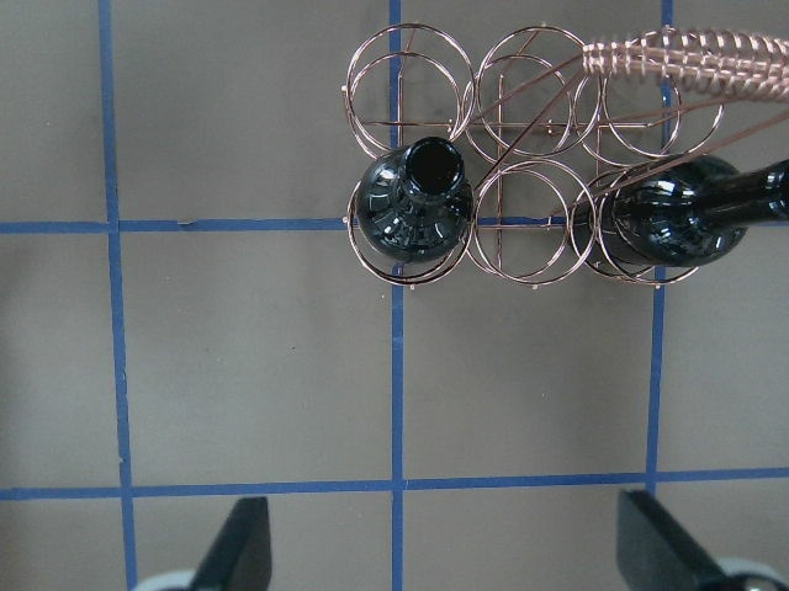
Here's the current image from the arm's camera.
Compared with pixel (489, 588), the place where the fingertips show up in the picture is higher.
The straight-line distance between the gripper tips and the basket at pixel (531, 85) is 0.426 metres.
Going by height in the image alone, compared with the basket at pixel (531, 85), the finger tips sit lower.
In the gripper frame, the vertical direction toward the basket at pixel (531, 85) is up.
